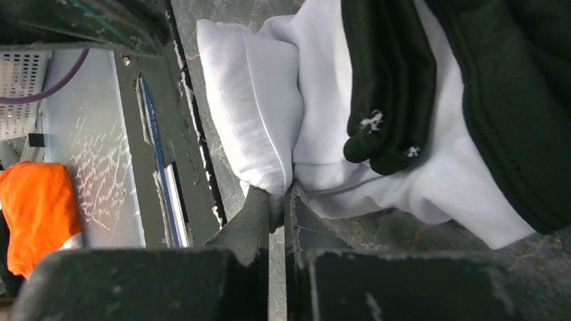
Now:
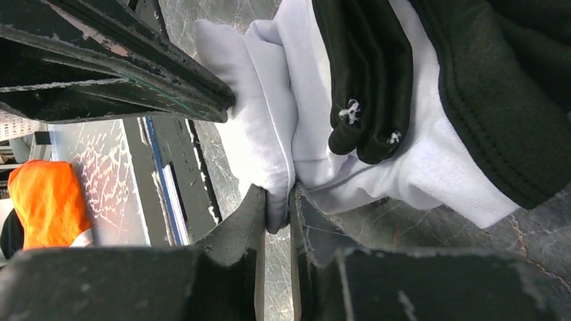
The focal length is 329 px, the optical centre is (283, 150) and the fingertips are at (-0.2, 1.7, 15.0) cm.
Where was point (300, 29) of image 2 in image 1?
[320, 30]
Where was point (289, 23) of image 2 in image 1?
[308, 23]
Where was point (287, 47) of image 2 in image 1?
[302, 48]
